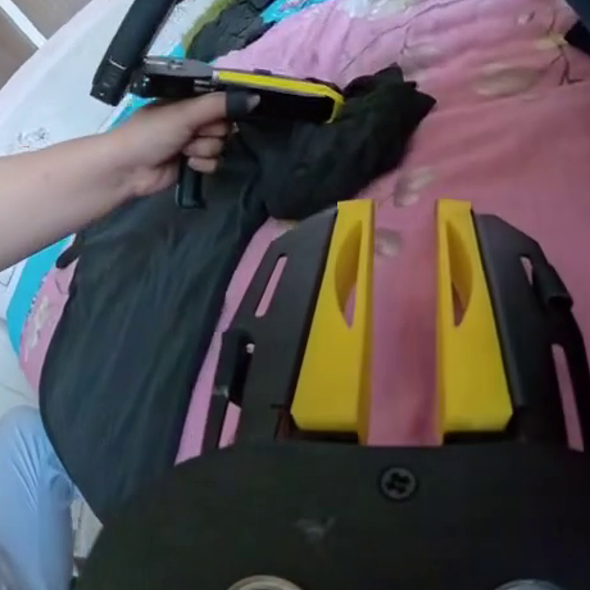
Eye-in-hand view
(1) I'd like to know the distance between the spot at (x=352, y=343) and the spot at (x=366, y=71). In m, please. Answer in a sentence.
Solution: A straight line from the spot at (x=352, y=343) to the spot at (x=366, y=71) would be 0.30 meters long.
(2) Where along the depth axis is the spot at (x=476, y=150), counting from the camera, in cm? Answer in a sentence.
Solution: The distance between the lens and the spot at (x=476, y=150) is 17 centimeters.
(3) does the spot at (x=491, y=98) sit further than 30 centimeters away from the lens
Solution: No.
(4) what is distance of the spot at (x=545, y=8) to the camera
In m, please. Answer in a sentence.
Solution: The spot at (x=545, y=8) appears at a camera distance of 0.17 meters.
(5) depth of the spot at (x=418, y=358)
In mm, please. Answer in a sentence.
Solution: Looking through the camera, the spot at (x=418, y=358) is about 151 millimeters away.
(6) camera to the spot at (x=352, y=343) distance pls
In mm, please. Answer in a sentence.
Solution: Relative to the camera, the spot at (x=352, y=343) sits at a depth of 77 millimeters.
